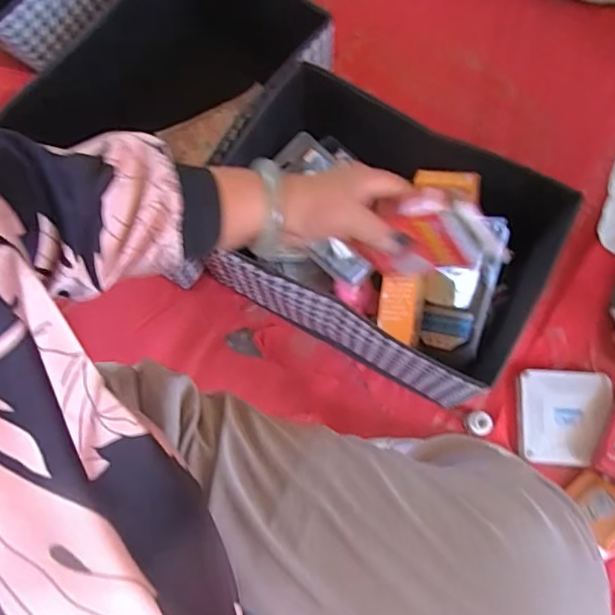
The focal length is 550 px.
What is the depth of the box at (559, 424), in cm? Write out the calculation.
Edges: (566, 370), (566, 467)
Physical size ≈ 13.5 cm
Apparent size = 467 - 370 = 97 px
Depth = focal length × physical size / apparent size = 550 × 13.5 / 97 = 76.5 cm
